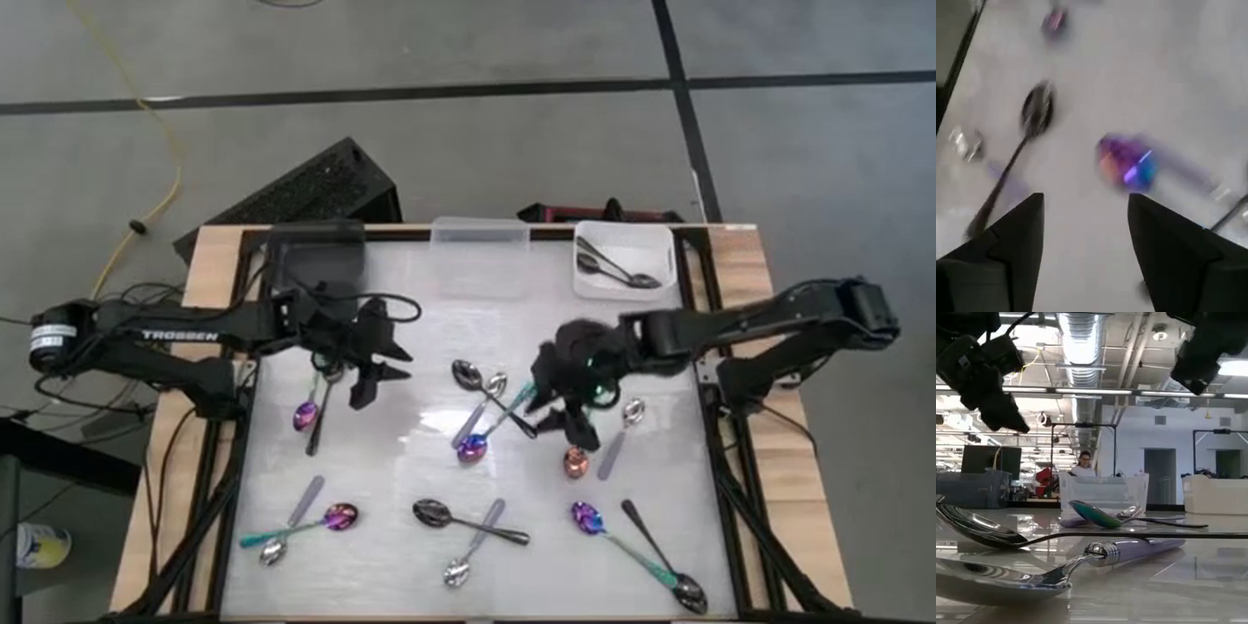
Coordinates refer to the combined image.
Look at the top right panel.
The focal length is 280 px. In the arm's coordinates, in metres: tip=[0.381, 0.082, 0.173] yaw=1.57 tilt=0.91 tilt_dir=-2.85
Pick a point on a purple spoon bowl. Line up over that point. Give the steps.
Purple spoon bowl: pixel (1126, 162)
Where the gripper would land: (1139, 264)
Gap right in the picture ≈ 0.001 m
Gap up in the picture ≈ 0.092 m
Picture right, in the arm's axes = (cos(yaw), sin(yaw)) = (cos(1.57), sin(1.57)) = (0.001, 1.000)
Picture up, in the arm's axes = (-sin(yaw), cos(yaw)) = (-1.000, 0.001)
Move = gap right × picture right + gap up × picture up = 0.001 × (0.001, 1.000) + 0.092 × (-1.000, 0.001) = (-0.092, 0.001) m
New position = tip + move = (0.381, 0.082) + (-0.092, 0.001) = (0.289, 0.083) m
Length of the move = √((-0.092)² + 0.001²) = 0.092 m
Lined up before the move (within 0.02 m)? 0.092 ≥ 0.02, so no
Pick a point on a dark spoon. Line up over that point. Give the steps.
Dark spoon: pixel (1027, 117)
Where the gripper would land: (1139, 264)
Gap right in the picture ≈ -0.109 m
Gap up in the picture ≈ 0.169 m
Picture right, in the arm's axes = (cos(yaw), sin(yaw)) = (cos(1.57), sin(1.57)) = (0.001, 1.000)
Picture up, in the arm's axes = (-sin(yaw), cos(yaw)) = (-1.000, 0.001)
Move = gap right × picture right + gap up × picture up = -0.109 × (0.001, 1.000) + 0.169 × (-1.000, 0.001) = (-0.169, -0.109) m
New position = tip + move = (0.381, 0.082) + (-0.169, -0.109) = (0.212, -0.027) m
Length of the move = √((-0.169)² + (-0.109)²) = 0.201 m
Lined up before the move (within 0.02 m)? 0.201 ≥ 0.02, so no
